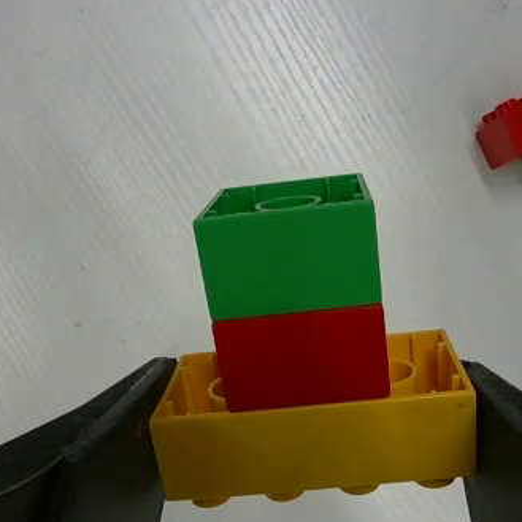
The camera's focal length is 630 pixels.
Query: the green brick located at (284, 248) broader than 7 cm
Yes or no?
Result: No
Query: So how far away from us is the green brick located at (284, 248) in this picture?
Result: 10.9 cm
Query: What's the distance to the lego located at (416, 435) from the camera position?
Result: 12.1 cm
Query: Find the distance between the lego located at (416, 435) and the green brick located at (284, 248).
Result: 4.5 cm
